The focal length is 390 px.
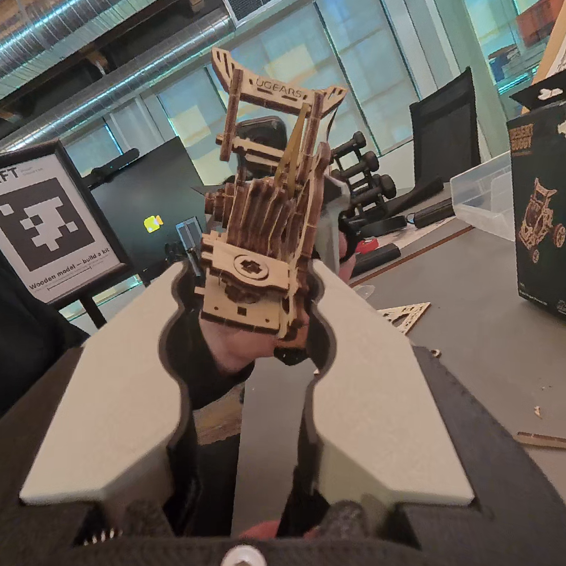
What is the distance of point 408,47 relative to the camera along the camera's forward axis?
196.83 inches

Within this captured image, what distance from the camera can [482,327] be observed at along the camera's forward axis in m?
0.433

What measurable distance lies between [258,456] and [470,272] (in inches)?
15.80

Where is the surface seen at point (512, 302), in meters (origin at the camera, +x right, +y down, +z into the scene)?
(0.246, 0.024, 0.452)

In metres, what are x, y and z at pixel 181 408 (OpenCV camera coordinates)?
(-0.020, 0.025, 0.074)

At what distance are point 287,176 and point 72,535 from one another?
13.3 cm

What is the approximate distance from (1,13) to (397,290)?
391.1cm

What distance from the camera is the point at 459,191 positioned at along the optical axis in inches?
31.16

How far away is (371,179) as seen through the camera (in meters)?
1.359

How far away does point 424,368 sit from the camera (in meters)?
0.089

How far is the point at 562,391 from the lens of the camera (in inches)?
11.81

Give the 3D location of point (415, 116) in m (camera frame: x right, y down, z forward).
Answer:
(0.586, -0.747, 1.886)

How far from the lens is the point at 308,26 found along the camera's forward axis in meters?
4.987

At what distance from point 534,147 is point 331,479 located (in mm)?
393

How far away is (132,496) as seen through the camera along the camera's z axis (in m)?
0.061

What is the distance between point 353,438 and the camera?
7.1 cm
